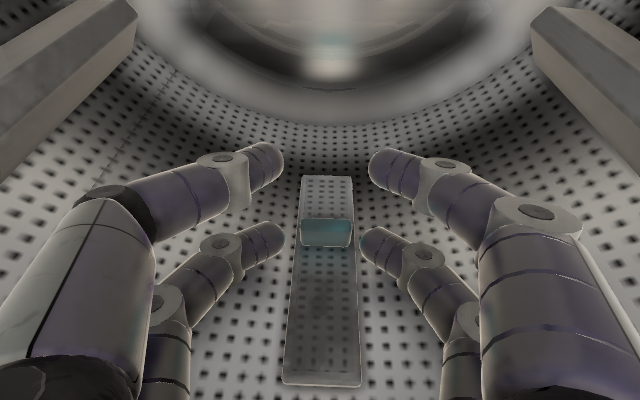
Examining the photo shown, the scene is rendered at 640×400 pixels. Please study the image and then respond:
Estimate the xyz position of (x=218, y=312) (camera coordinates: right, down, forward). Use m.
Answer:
(-0.072, 0.080, 0.207)

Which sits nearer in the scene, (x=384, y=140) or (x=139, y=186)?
(x=139, y=186)

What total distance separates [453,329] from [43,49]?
284mm

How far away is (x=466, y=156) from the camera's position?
27.3 cm

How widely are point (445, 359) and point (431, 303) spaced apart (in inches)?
1.19

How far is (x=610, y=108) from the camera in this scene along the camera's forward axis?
0.590ft

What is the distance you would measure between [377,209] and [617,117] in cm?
17.0

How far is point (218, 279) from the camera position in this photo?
16.6 cm

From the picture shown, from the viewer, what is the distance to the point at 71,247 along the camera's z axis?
7.7cm

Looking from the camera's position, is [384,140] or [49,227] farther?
[384,140]

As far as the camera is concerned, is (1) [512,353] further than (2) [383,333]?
No

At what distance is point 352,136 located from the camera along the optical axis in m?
0.35

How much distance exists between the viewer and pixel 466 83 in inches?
12.46

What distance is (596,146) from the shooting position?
203 mm

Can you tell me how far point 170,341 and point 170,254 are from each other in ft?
0.35

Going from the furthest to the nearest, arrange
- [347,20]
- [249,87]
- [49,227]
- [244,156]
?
[249,87]
[347,20]
[49,227]
[244,156]

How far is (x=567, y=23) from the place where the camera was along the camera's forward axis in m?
0.22

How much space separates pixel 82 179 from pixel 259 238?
131 millimetres

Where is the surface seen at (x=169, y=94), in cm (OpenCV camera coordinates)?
(-15.1, -10.6, 29.2)

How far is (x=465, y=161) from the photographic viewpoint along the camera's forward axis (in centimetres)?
27.1

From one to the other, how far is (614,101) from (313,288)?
22.3 cm

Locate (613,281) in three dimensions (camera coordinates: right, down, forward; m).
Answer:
(0.167, 0.046, 0.166)

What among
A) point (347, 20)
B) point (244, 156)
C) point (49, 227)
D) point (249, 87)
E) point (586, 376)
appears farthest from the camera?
point (249, 87)
